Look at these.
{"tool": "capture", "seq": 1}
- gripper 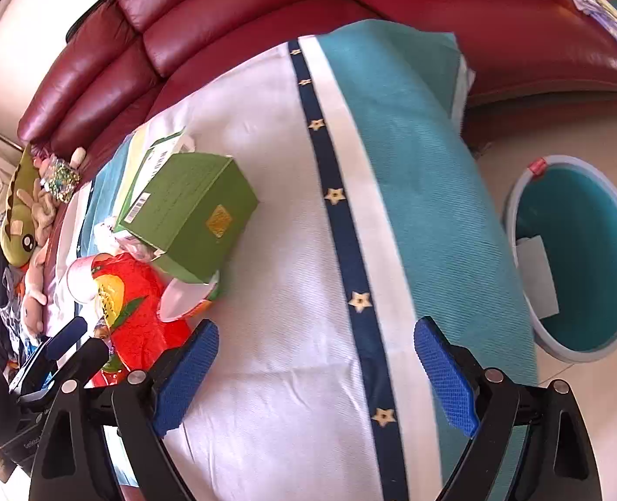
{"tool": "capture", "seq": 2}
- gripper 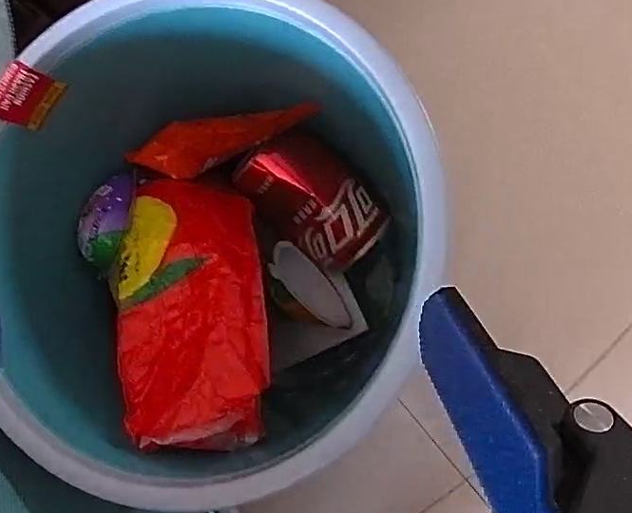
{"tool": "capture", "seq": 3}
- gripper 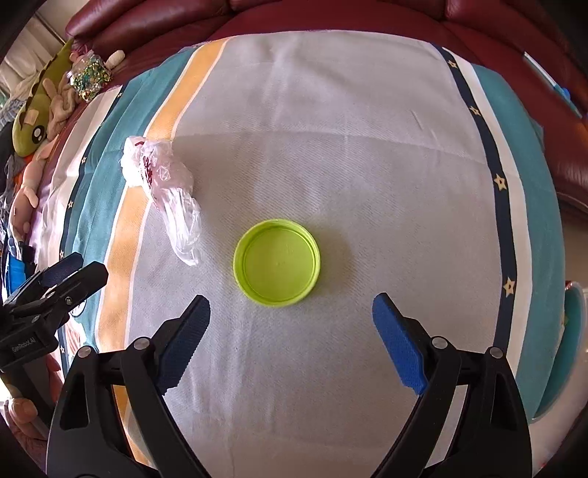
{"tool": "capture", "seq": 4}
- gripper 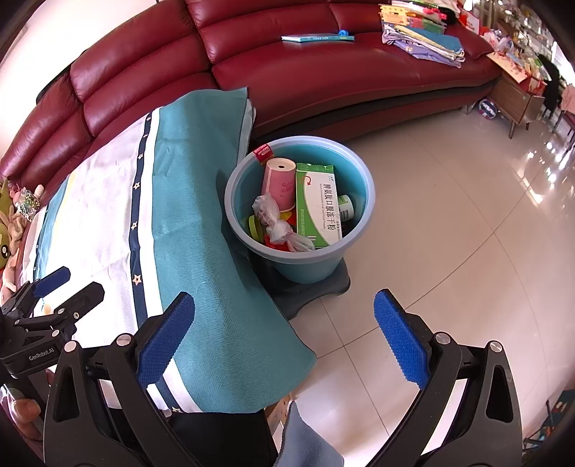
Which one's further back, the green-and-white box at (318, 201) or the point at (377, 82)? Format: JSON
{"value": "point at (377, 82)"}
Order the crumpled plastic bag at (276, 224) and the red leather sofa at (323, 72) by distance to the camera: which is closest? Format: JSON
{"value": "crumpled plastic bag"}
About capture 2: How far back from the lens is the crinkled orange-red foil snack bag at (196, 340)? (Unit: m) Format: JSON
{"value_m": 0.262}
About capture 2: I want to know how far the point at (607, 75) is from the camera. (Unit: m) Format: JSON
{"value_m": 0.603}
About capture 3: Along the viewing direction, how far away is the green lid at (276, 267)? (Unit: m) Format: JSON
{"value_m": 0.149}
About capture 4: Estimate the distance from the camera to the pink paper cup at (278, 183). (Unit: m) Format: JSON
{"value_m": 0.380}
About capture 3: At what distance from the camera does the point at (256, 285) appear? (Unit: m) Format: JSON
{"value_m": 0.148}
